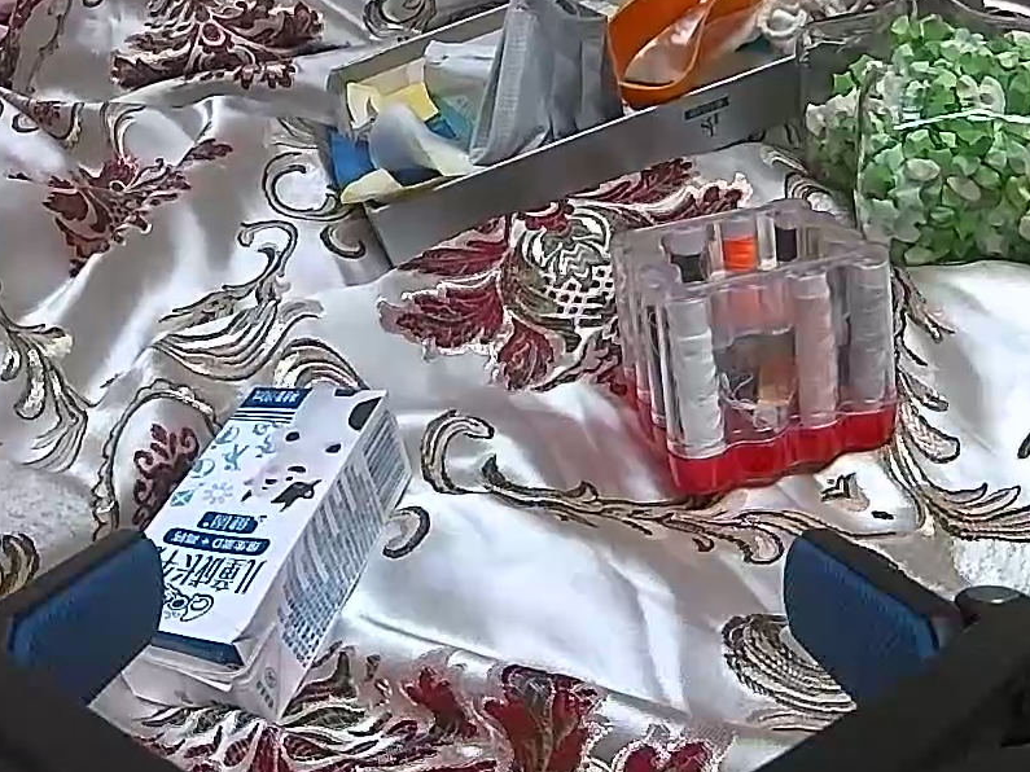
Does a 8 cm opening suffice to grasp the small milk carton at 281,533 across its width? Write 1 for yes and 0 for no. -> 1
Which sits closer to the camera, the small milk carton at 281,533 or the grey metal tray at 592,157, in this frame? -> The small milk carton.
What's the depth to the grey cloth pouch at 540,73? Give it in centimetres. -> 44.0 cm.
